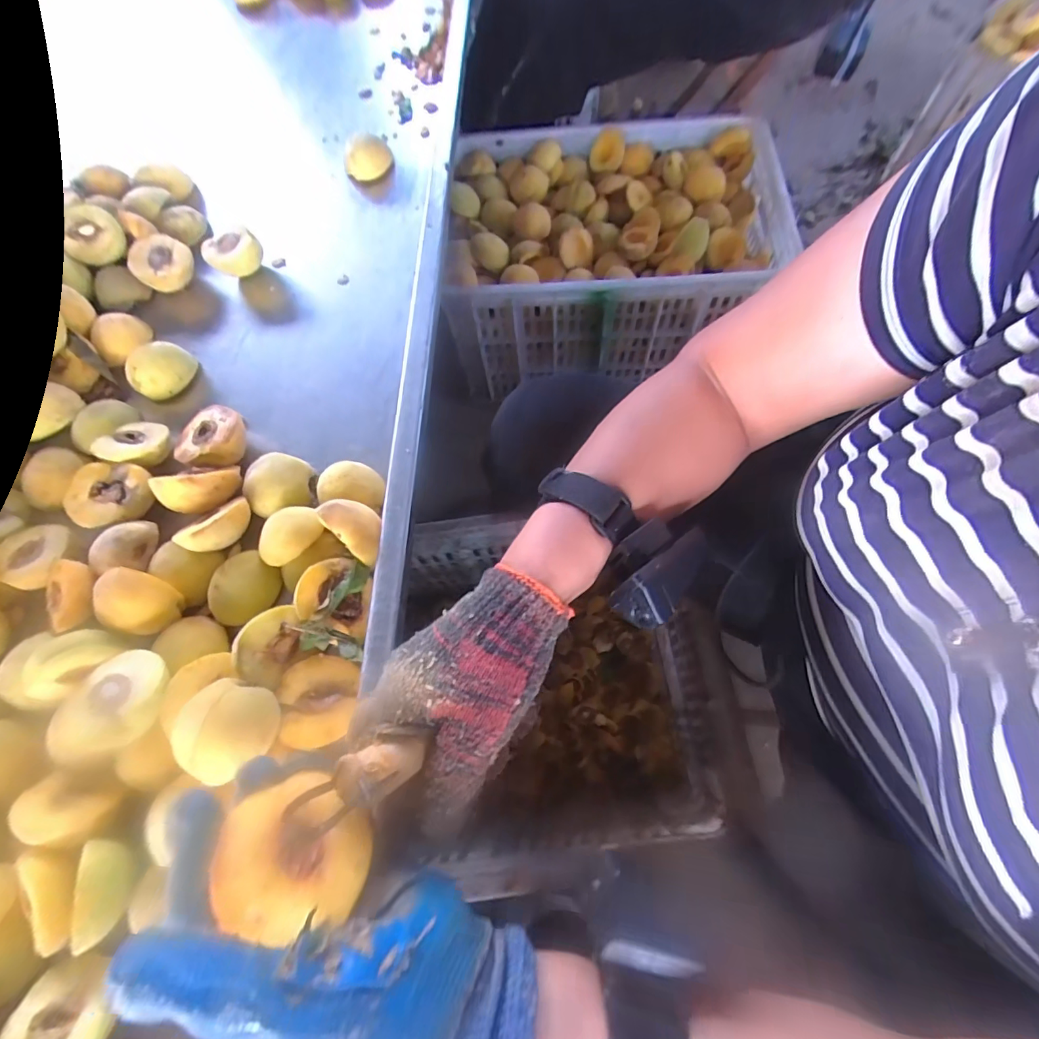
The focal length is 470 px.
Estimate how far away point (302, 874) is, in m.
0.197
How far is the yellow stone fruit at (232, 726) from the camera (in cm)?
30.6
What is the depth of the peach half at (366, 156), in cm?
59.1
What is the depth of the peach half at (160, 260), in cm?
52.6
